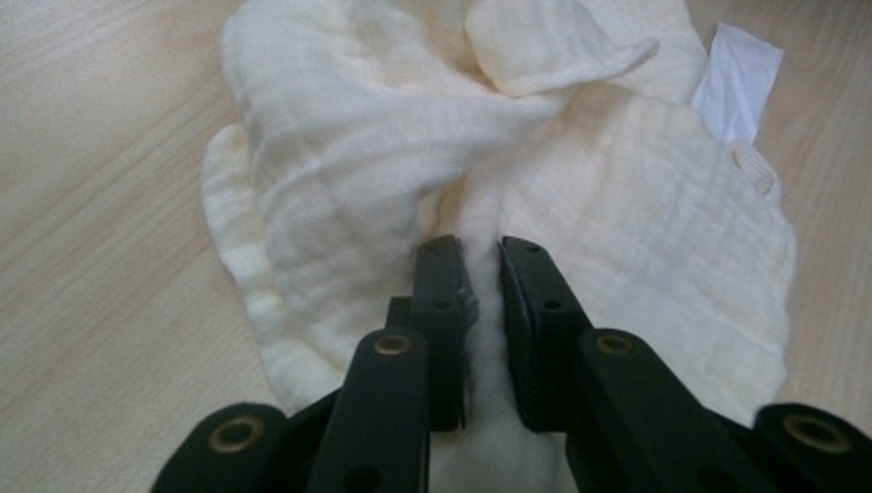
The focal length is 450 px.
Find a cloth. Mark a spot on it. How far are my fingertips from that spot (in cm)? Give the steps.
Where the fingertips would meet: at (476, 272), depth: about 11.2 cm
Cloth: at (482, 120), depth: about 10.0 cm
Ahead = object depth - fingertip depth = 10.0 - 11.2 = -1.2 cm
Right of the fingertips: about 0.0 cm
Down from the fingertips: about -3.5 cm
Straight-line distance = sqrt(ahead^2 + right^2 + down^2) = sqrt((-1.2)^2 + 0.0^2 + (-3.5)^2) = 3.7 cm
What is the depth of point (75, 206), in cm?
11.0
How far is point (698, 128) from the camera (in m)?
0.131
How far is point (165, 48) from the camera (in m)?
0.135
